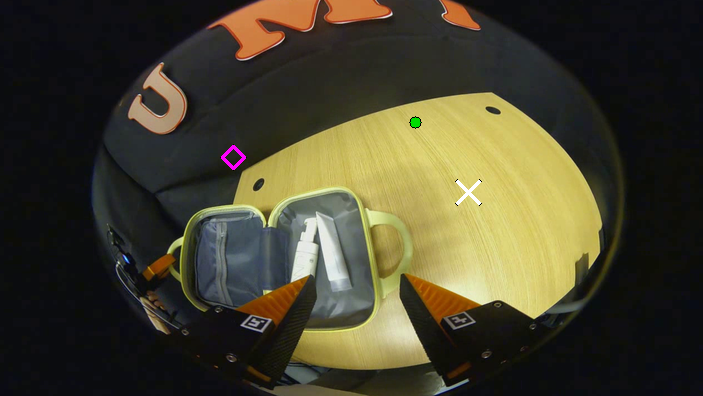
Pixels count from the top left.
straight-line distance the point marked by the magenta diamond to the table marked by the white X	69 cm
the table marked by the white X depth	32 cm
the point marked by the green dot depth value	47 cm
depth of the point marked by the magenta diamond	50 cm
